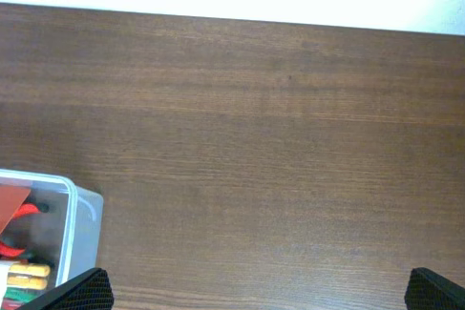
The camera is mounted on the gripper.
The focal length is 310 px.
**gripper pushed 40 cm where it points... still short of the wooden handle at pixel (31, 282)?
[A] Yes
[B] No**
[B]

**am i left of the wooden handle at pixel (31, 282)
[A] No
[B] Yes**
[A]

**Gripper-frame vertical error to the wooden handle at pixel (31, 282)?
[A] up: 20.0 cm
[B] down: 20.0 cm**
[B]

